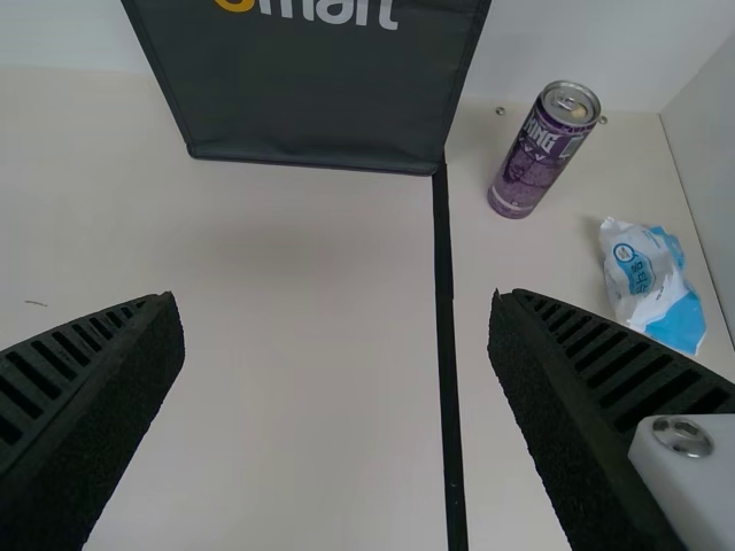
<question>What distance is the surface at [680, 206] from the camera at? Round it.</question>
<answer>55 cm</answer>
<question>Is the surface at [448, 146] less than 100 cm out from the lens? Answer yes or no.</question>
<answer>Yes</answer>
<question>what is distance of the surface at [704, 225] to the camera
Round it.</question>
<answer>53 cm</answer>
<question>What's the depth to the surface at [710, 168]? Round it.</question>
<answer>52 cm</answer>
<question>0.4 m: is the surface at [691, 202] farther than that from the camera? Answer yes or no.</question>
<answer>Yes</answer>
